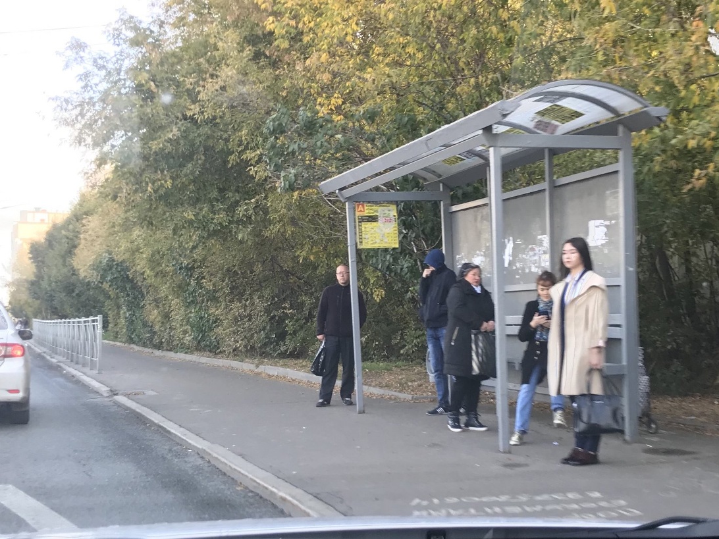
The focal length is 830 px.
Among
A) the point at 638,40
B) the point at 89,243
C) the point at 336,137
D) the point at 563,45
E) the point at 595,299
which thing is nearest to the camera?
the point at 595,299

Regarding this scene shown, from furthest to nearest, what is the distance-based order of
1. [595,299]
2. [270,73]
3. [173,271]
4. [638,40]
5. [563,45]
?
[173,271]
[270,73]
[563,45]
[638,40]
[595,299]

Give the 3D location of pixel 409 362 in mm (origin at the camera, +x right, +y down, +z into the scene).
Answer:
(955, 1770, 15597)

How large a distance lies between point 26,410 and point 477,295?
19.1ft

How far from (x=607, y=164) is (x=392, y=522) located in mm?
7018

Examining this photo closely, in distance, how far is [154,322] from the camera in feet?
96.4

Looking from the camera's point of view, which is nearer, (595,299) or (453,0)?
(595,299)

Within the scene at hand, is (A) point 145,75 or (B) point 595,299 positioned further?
(A) point 145,75

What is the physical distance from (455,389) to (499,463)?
155 centimetres

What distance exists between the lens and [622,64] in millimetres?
8039

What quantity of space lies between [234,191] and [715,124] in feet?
39.7

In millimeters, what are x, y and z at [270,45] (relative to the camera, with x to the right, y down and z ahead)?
(-1748, -4411, 16324)

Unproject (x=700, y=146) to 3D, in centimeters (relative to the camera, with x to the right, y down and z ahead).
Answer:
(340, -123, 806)

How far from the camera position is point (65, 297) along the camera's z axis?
176 feet

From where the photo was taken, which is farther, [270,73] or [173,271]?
[173,271]

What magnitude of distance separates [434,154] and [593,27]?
2155 millimetres

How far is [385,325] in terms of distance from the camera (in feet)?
54.6

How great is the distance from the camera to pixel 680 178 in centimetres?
879

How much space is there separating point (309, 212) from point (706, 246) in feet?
23.7

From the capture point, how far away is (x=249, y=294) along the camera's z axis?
2026cm

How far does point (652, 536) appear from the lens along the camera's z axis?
2786 millimetres

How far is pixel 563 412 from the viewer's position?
8.47 m

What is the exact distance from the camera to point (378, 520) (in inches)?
125
